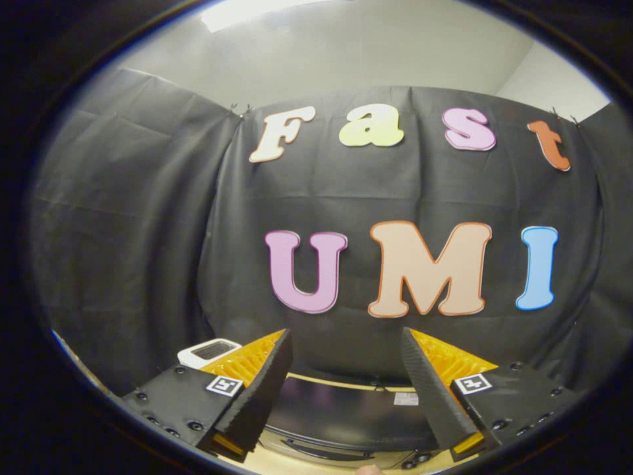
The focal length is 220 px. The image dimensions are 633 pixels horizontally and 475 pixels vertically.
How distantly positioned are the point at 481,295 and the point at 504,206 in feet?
1.147

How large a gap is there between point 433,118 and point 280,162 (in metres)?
0.661

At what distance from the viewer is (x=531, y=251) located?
0.441m

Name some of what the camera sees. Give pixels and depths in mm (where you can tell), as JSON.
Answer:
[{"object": "light wooden tabletop", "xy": [333, 381], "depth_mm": 655}, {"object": "toaster oven", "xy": [346, 413]}, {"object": "black cloth wall", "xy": [142, 218]}, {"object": "dark grille", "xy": [209, 352], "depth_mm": 535}]

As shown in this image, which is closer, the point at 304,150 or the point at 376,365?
the point at 376,365

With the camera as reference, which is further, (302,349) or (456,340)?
(302,349)

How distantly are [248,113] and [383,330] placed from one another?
4.614ft

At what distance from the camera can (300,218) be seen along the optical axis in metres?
0.776

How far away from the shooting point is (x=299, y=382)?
51.0 cm

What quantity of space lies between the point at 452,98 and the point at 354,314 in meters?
1.105

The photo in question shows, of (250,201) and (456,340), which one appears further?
(250,201)

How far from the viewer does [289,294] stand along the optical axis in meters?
0.758

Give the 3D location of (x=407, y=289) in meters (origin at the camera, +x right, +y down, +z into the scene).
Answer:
(0.274, 0.185, 0.603)

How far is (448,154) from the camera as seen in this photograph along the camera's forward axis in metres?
0.602

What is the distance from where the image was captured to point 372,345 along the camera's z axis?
622 millimetres

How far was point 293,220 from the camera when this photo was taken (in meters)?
0.786

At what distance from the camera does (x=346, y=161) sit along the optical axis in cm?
74.4

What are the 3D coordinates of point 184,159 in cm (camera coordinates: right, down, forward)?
(-62.9, -41.0, 81.0)
